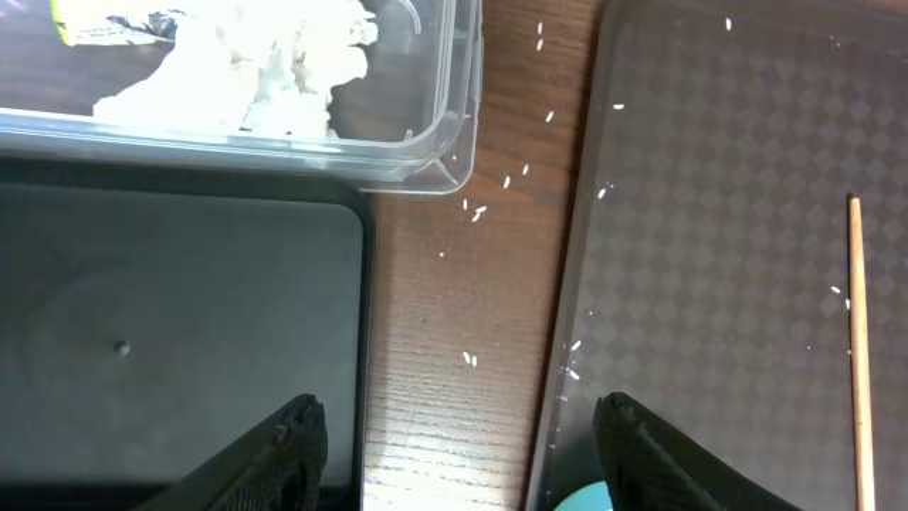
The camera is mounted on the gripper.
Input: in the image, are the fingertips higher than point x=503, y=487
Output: Yes
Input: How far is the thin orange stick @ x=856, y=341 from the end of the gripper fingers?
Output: Roughly 12.3 in
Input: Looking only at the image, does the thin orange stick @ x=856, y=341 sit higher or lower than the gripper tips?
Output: Higher
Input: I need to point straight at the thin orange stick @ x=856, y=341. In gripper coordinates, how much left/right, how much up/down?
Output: Right: 9.8 in, down: 3.9 in
